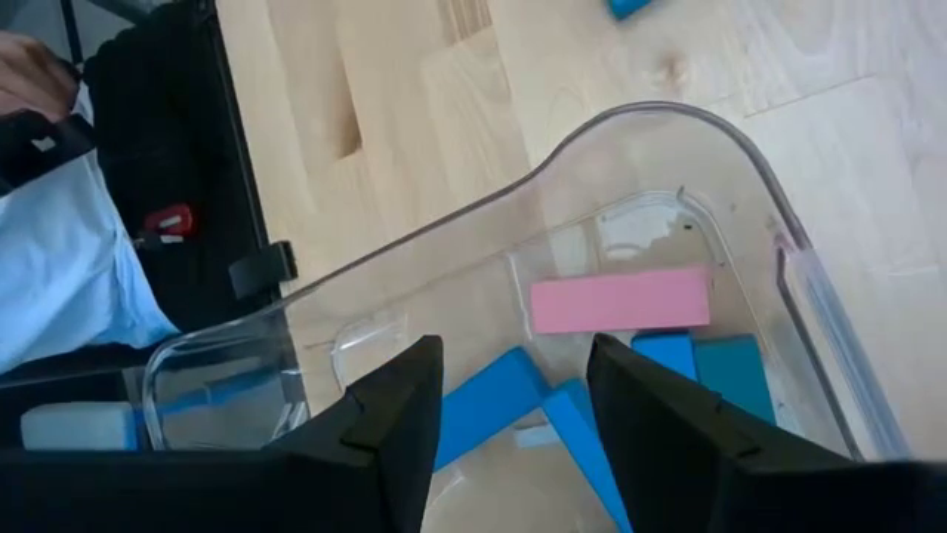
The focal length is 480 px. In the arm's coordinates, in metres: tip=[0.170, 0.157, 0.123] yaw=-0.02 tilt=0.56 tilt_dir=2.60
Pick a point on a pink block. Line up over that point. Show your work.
Pink block: at (648, 301)
Spot straight below the gripper: (627, 291)
Offset right in the picture ≈ 0.009 m
Offset up in the picture ≈ -0.003 m
Picture right, in the arm's axes = (cos(yaw), sin(yaw)) = (cos(-0.02), sin(-0.02)) = (1.000, -0.020)
Picture up, in the arm's axes = (-sin(yaw), cos(yaw)) = (0.020, 1.000)
Move = offset right · picture right + offset up · picture up = 0.009 · (1.000, -0.020) + (-0.003) · (0.020, 1.000) = (0.009, -0.003) m
Goal = tip + move = (0.170, 0.157) + (0.009, -0.003) = (0.179, 0.154) m
Distance to move = √(0.009² + (-0.003)²) = 0.009 m
Already lined up (within 0.02 m)? 0.009 < 0.02, so yes
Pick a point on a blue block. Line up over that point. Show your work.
Blue block: at (497, 397)
Spot straight below the gripper: (627, 291)
Offset right in the picture ≈ -0.060 m
Offset up in the picture ≈ -0.056 m
Picture right, in the arm's axes = (cos(yaw), sin(yaw)) = (cos(-0.02), sin(-0.02)) = (1.000, -0.020)
Picture up, in the arm's axes = (-sin(yaw), cos(yaw)) = (0.020, 1.000)
Move = offset right · picture right + offset up · picture up = -0.060 · (1.000, -0.020) + (-0.056) · (0.020, 1.000) = (-0.061, -0.055) m
Goal = tip + move = (0.170, 0.157) + (-0.061, -0.055) = (0.109, 0.102) m
Distance to move = √((-0.061)² + (-0.055)²) = 0.082 m
Already lined up (within 0.02 m)? 0.082 ≥ 0.02, so no
